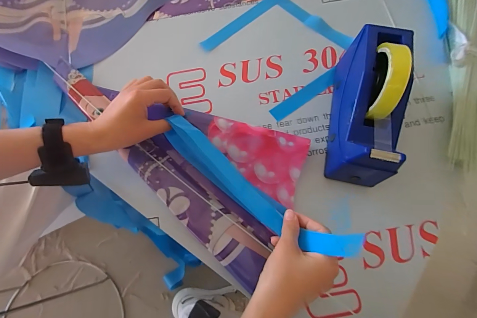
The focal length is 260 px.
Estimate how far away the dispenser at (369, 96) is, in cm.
36.1
